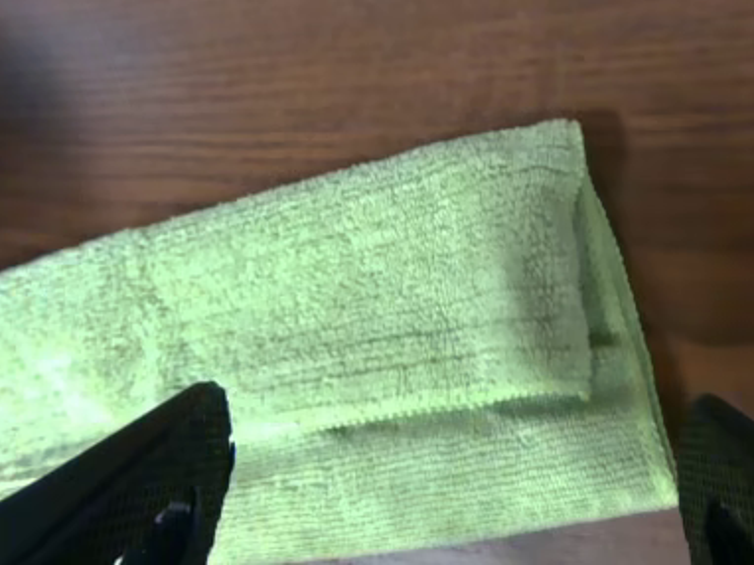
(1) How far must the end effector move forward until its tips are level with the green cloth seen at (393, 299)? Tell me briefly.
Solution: 0.088m in the pointing direction.
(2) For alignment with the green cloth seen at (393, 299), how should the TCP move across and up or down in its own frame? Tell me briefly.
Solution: Move 0.018m left and 0.032m down.
